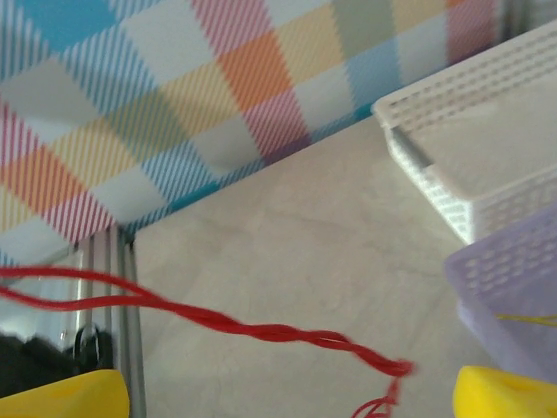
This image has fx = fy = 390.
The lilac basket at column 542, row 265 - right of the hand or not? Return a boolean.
True
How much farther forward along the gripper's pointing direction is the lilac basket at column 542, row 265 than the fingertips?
It's 23.9 centimeters.
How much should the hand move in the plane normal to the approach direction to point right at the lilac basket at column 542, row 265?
You'd move 23.1 centimeters to the right and 10.2 centimeters down.
